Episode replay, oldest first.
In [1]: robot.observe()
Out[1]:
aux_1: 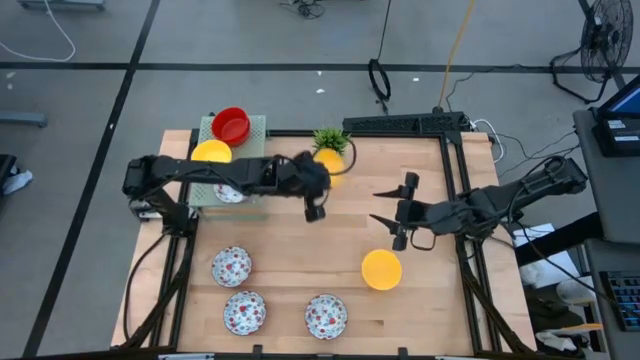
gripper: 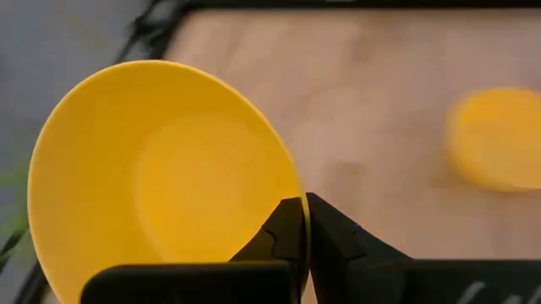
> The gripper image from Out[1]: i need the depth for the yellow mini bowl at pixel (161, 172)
It's roughly 0.141 m from the lens.
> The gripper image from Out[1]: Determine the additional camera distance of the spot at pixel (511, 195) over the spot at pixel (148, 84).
Around 0.176 m, I think.
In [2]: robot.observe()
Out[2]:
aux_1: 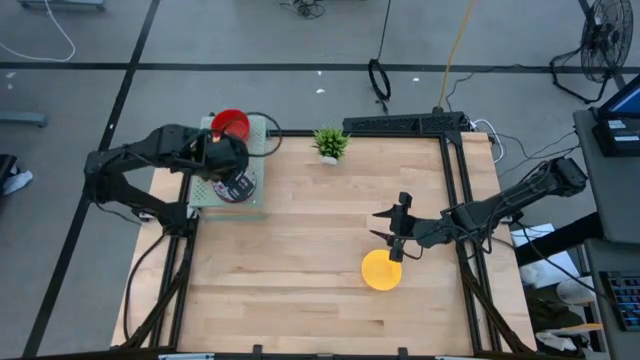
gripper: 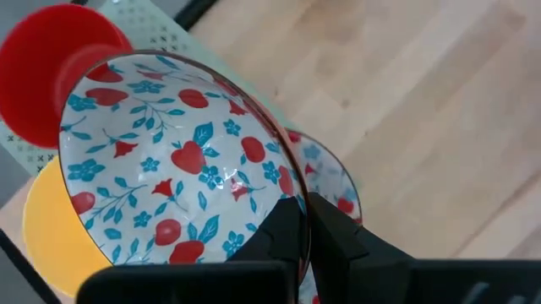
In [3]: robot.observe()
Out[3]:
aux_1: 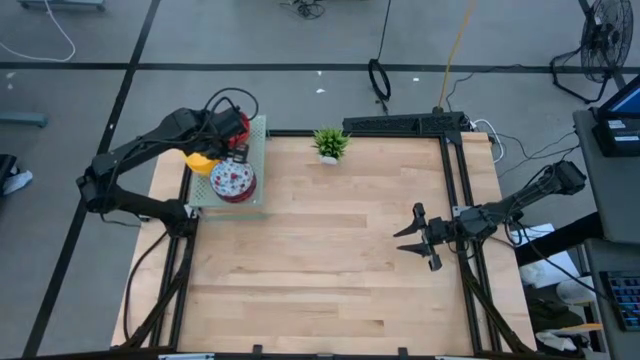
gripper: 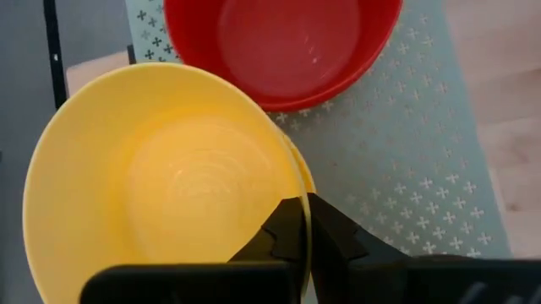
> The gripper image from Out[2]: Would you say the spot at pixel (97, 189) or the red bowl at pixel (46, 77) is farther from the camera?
It's the red bowl at pixel (46, 77).
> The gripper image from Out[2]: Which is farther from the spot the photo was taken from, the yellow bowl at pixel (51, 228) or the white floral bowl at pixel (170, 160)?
My answer is the yellow bowl.
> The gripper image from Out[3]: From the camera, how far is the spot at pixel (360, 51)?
I'd estimate 0.154 m.
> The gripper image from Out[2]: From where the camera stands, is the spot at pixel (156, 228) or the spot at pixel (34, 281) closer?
Should be the spot at pixel (156, 228).
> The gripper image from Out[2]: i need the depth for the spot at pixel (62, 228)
The camera is 0.217 m from the spot at pixel (62, 228).
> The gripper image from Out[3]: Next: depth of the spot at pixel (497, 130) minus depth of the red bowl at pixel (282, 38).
Around 0.105 m, I think.
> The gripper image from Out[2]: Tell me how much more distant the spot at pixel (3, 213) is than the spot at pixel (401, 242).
Roughly 0.060 m.
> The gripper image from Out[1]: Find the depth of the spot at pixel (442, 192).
0.303 m or so.
